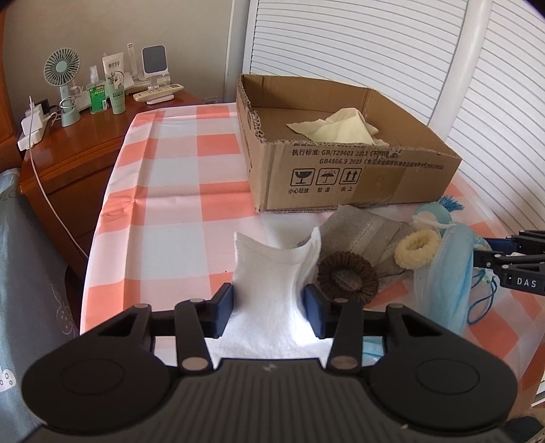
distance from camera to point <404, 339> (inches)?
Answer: 2.6
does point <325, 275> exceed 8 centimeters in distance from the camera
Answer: Yes
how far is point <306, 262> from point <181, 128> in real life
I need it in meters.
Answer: 0.299
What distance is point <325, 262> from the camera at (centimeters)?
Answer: 19.3
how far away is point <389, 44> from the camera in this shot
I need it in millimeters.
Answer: 444
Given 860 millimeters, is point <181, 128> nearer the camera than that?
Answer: Yes
